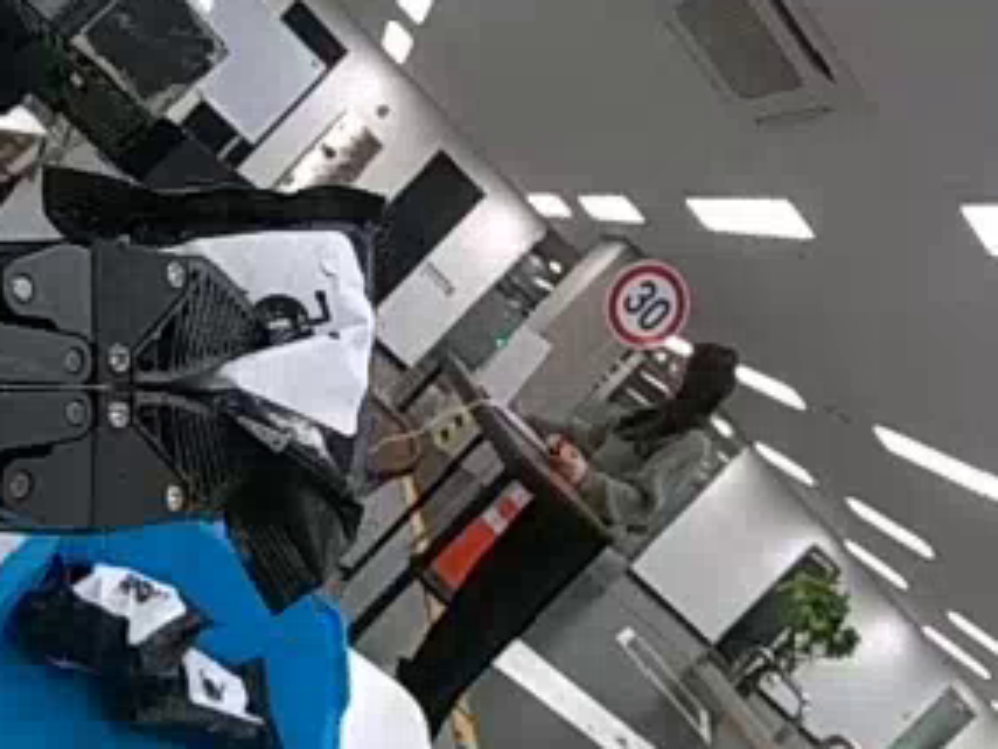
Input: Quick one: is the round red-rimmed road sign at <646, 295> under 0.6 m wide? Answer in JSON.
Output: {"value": true}
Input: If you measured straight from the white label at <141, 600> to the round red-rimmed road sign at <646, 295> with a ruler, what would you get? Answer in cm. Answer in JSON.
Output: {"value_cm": 377.2}
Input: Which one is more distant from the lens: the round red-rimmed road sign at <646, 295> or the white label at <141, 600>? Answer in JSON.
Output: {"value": "round red-rimmed road sign"}
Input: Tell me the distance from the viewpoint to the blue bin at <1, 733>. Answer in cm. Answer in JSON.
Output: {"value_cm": 40.2}
